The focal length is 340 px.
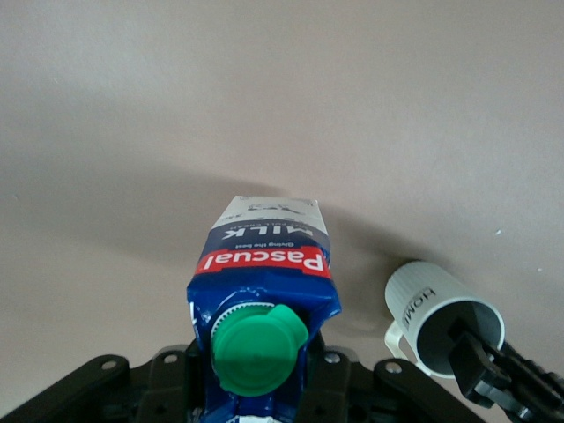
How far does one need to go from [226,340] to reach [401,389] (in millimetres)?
57

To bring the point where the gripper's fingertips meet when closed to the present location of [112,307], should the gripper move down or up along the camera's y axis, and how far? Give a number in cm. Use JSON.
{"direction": "down", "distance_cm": 4.1}

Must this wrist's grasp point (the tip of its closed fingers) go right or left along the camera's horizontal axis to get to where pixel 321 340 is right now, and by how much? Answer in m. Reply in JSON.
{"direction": "right", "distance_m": 0.025}

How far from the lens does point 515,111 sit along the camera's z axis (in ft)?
1.112

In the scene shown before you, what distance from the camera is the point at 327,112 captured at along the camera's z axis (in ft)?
1.101

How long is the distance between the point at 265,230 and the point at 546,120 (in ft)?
1.123

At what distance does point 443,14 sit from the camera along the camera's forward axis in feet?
1.042

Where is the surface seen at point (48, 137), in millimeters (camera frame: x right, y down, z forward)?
(-235, -78, 337)

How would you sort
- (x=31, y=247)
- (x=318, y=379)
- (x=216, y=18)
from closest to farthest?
(x=318, y=379)
(x=216, y=18)
(x=31, y=247)

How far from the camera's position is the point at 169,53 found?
0.321 meters

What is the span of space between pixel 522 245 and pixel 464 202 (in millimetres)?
86

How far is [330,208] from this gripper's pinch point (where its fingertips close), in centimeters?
21.4

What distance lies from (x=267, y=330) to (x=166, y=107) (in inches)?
11.14

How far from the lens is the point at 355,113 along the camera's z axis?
0.336 metres

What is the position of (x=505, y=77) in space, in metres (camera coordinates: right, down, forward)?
(0.216, -0.134, 0.331)

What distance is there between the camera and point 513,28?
12.65 inches

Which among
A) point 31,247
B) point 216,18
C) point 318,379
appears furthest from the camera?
point 31,247

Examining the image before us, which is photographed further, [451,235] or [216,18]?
[451,235]

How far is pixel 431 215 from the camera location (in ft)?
1.187

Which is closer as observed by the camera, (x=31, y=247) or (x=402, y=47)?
(x=402, y=47)

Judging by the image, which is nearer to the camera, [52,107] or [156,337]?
[52,107]

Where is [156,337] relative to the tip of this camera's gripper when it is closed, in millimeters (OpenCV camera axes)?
(-136, 78, 223)

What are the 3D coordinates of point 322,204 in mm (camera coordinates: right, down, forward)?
(39, -12, 356)

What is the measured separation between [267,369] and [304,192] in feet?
0.821

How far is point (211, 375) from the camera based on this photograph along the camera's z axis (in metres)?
0.125

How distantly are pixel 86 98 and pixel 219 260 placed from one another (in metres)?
0.285

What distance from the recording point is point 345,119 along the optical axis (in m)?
0.337
